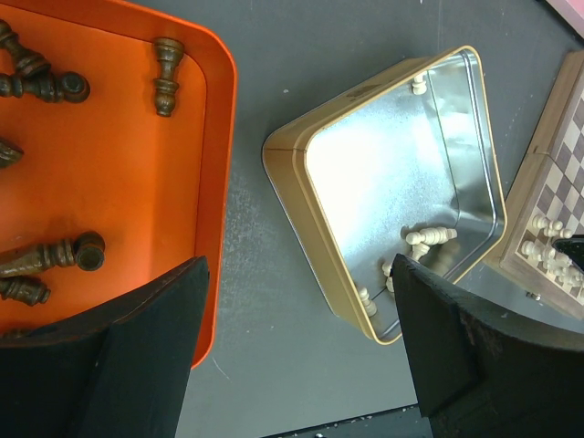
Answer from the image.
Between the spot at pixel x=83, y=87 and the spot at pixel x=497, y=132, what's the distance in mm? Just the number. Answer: 403
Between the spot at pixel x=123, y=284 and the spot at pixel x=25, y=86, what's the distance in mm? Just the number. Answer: 121
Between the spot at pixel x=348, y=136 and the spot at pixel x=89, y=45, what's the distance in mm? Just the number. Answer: 186
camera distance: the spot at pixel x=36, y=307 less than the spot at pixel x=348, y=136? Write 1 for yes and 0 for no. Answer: 1
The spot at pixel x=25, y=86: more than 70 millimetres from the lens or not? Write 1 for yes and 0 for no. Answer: 1
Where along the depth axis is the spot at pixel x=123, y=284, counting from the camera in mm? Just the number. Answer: 225
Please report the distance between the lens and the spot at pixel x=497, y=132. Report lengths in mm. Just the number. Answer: 400
